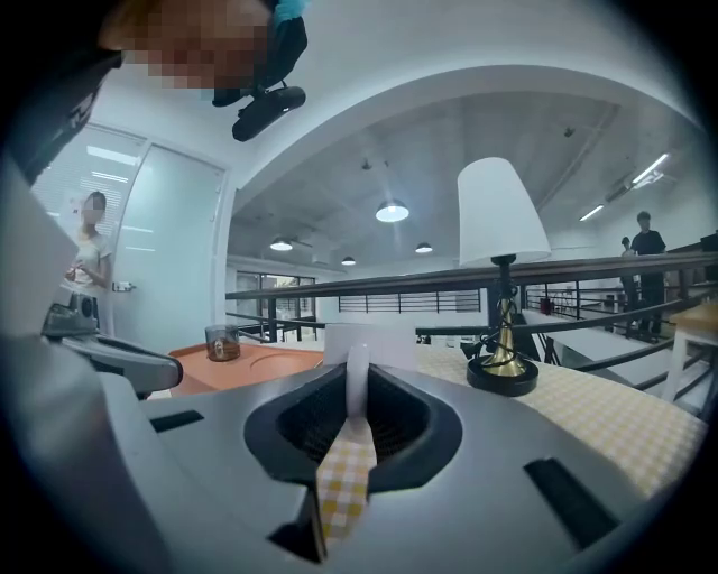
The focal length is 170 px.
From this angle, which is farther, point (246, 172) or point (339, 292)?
point (246, 172)

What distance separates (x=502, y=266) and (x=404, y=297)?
5899 millimetres

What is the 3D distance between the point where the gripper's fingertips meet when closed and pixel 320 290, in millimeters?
801

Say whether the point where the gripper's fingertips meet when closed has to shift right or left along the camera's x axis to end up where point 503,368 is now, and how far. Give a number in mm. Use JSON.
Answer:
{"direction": "right", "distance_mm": 231}

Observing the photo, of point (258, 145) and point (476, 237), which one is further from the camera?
point (258, 145)

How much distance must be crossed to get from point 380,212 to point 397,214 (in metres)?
0.26

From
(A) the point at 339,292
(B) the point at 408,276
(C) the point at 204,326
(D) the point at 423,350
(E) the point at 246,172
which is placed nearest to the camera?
(D) the point at 423,350

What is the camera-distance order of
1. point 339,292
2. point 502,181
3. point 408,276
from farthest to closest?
point 339,292 > point 408,276 > point 502,181

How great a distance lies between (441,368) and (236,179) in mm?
2248

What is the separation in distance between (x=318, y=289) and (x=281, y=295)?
0.35 m

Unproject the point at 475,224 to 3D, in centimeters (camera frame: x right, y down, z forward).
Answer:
(18.1, -9.9, 23.2)

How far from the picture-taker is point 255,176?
4.253 ft

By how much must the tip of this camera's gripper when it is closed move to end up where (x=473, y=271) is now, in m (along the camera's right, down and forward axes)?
(0.411, -0.107, 0.439)

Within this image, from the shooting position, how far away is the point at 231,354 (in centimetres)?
21.2

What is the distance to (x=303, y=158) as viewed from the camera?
3.917 feet

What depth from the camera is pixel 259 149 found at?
141.9 centimetres

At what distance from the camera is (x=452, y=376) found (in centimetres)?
27.6

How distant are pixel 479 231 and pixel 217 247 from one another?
1.87 m

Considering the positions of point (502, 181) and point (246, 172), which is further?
point (246, 172)

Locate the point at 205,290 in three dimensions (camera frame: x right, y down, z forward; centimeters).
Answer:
(-138.6, 3.6, 120.9)

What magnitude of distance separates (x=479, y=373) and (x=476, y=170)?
330mm

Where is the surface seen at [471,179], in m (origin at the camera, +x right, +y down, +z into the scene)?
(0.182, -0.177, 0.225)

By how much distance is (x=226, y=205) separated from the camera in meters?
1.33

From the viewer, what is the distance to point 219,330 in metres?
0.20

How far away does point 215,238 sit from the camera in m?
1.28

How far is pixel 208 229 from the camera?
1223 millimetres

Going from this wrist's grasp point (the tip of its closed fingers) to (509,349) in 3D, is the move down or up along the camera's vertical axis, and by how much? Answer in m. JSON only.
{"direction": "down", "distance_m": 0.049}
